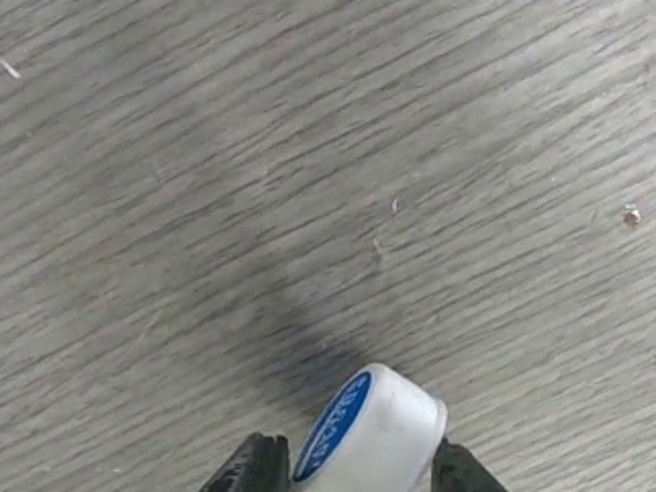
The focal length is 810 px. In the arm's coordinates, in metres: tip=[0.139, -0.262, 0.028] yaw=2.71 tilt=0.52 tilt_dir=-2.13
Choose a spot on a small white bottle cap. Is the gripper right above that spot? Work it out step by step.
Small white bottle cap: pixel (370, 444)
Spot straight below the gripper: (358, 459)
Offset right in the image ≈ 0.002 m
Offset up in the image ≈ 0.006 m
Image right, in the arm's axes = (cos(yaw), sin(yaw)) = (cos(2.71), sin(2.71)) = (-0.908, 0.418)
Image up, in the arm's axes = (-sin(yaw), cos(yaw)) = (-0.418, -0.908)
Move = offset right × image right + offset up × image up = 0.002 × (-0.908, 0.418) + 0.006 × (-0.418, -0.908) = (-0.004, -0.005) m
Goal = tip + move = (0.139, -0.262) + (-0.004, -0.005) = (0.135, -0.267) m
Length of the move = √((-0.004)² + (-0.005)²) = 0.006 m
Lined up (within 0.02 m)? 0.006 < 0.02, so yes
